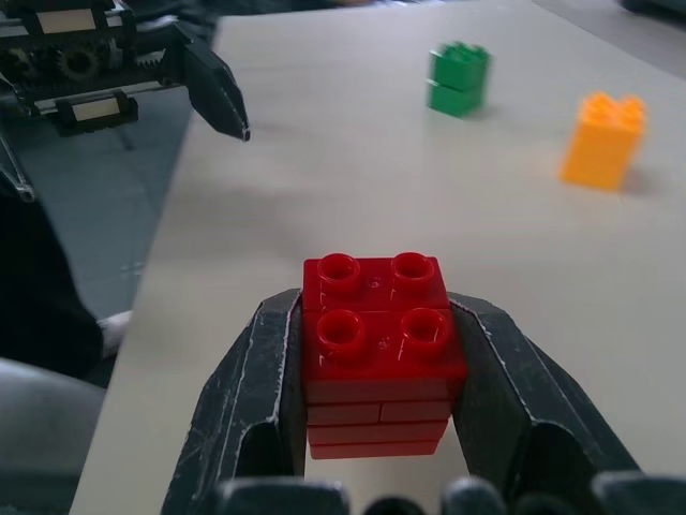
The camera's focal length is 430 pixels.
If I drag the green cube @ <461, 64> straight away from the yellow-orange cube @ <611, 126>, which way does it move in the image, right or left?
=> left
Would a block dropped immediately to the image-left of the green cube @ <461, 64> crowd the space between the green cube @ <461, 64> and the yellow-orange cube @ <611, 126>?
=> no
